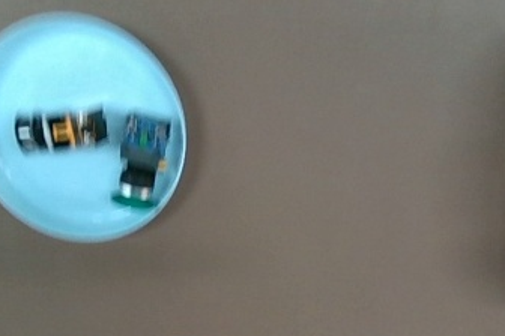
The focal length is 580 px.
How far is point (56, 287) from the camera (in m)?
0.551
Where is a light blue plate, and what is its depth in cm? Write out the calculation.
Pixel: (53, 62)
Endpoints: (75, 14), (75, 240)
Size in the image = 240 - 14 = 226 px
True size ~ 18.8 cm
Depth = focal length * true size / size in the image = 580 * 18.8 / 226 = 48.2 cm
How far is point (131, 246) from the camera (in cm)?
53.4
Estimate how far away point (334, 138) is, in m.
0.496
